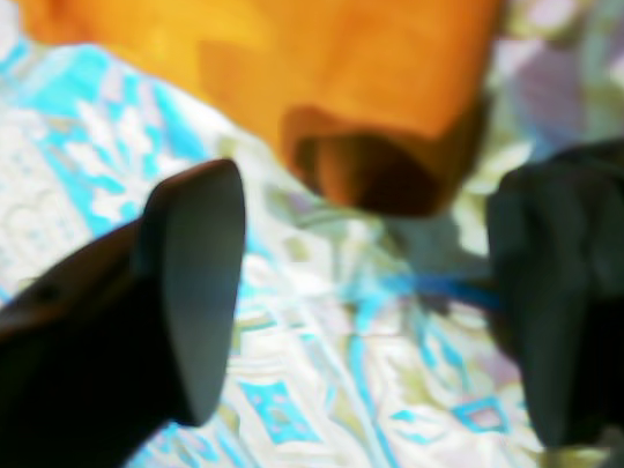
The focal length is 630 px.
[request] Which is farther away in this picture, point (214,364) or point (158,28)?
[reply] Point (158,28).
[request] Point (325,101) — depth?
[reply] Approximately 13.0 cm.
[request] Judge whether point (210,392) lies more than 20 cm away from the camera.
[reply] No.
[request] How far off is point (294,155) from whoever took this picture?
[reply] Approximately 14.3 cm.
